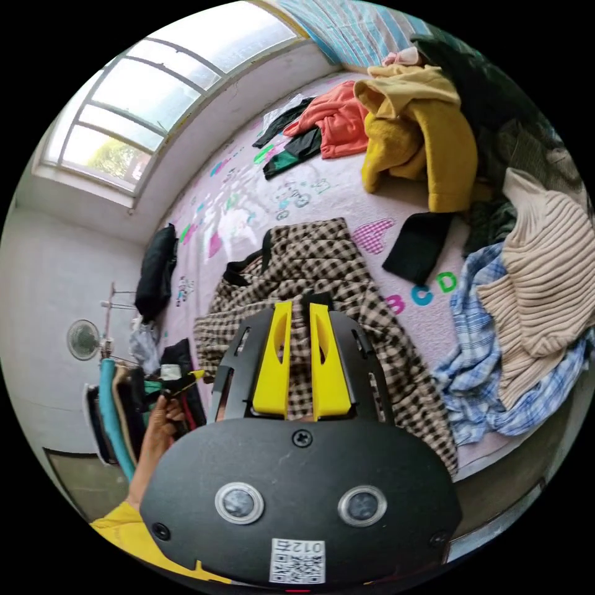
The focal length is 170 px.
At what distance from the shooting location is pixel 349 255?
331 millimetres

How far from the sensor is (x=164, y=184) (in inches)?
48.32

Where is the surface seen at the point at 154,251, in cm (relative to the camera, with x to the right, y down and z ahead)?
(-93.4, -33.5, 89.4)

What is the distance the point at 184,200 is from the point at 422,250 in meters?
1.79

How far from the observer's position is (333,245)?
0.34 metres

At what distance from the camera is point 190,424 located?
51.6 centimetres

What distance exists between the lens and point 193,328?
672mm

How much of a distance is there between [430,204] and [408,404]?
34.9 centimetres

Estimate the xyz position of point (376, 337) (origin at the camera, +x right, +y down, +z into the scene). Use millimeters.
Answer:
(136, 58, 274)

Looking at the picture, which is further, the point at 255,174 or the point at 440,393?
the point at 255,174

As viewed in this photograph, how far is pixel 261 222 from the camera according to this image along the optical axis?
56.6 cm

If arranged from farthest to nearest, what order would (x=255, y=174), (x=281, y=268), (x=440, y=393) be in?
(x=255, y=174)
(x=281, y=268)
(x=440, y=393)

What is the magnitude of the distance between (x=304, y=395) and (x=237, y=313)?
0.25 meters

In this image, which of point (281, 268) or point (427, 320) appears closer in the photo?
point (427, 320)

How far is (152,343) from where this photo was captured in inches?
33.82

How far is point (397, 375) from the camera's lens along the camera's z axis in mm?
240

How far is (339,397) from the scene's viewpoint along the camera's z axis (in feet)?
0.20

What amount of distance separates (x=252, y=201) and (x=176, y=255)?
689 mm

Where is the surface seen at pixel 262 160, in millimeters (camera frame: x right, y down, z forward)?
(-165, -700, 681)

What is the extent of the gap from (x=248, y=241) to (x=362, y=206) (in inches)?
15.26

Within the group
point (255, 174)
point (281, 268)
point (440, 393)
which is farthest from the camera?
point (255, 174)

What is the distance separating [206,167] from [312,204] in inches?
57.67

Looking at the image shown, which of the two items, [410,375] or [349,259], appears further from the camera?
[349,259]
